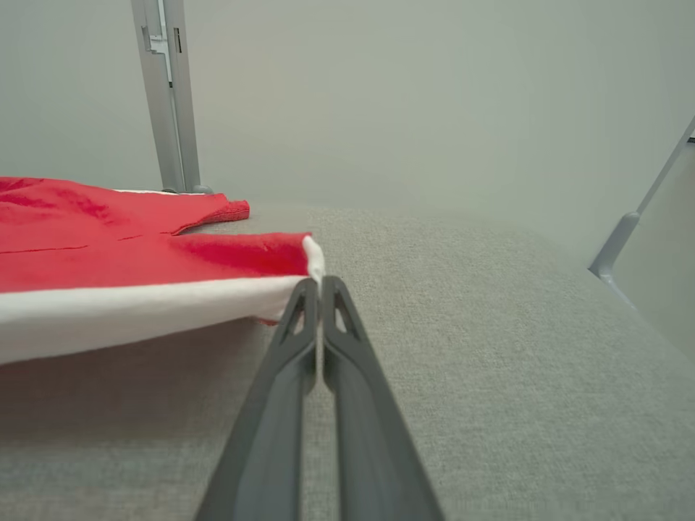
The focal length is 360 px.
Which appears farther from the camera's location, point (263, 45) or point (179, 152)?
point (179, 152)

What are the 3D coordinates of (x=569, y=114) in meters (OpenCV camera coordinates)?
(0.409, -0.270, 0.699)

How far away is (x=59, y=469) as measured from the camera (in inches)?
5.33

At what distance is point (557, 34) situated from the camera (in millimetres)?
616

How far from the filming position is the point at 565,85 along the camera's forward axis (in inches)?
26.18

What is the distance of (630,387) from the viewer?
0.240 meters

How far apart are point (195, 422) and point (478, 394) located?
15.3 centimetres

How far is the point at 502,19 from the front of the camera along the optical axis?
1.940 feet

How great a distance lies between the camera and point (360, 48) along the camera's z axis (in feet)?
1.912

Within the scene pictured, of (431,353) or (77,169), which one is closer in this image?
(431,353)

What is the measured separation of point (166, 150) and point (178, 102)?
0.089m

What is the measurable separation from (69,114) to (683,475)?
2.695ft

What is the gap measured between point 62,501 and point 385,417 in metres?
0.152

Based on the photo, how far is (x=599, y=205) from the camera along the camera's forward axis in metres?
0.826

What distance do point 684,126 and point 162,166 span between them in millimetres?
1013

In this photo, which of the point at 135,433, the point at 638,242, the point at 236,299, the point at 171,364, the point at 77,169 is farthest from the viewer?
the point at 638,242

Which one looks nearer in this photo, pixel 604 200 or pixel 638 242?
pixel 604 200

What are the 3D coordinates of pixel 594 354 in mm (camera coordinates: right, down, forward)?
(167, 64, 259)

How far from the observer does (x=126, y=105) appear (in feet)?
1.832

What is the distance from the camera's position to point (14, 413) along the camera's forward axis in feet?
0.486

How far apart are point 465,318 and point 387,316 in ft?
0.190

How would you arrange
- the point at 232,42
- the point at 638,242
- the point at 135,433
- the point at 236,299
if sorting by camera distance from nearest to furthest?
the point at 236,299 < the point at 135,433 < the point at 232,42 < the point at 638,242

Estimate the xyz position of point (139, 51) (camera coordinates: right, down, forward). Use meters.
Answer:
(-0.327, -0.331, 0.522)
